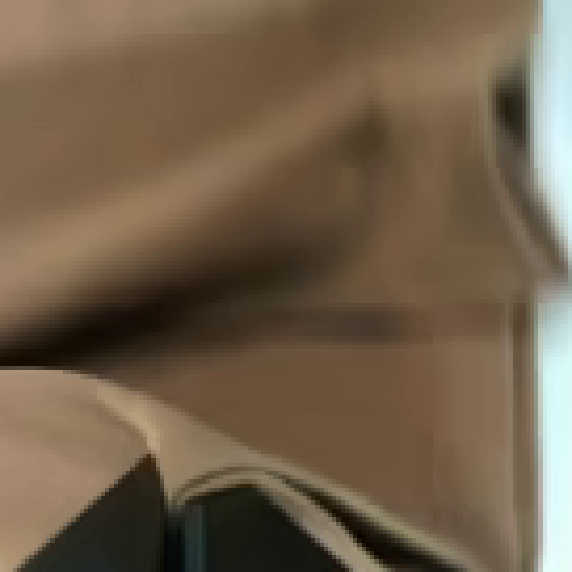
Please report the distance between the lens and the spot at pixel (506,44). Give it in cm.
22.0 cm.
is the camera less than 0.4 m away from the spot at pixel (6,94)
Yes.
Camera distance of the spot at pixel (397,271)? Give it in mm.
The camera is 246 mm from the spot at pixel (397,271).
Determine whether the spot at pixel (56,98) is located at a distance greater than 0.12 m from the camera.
Yes.
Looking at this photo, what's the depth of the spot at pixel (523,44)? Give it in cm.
Somewhere near 21.8 cm.
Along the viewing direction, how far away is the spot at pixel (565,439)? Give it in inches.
Maybe 9.2 in.
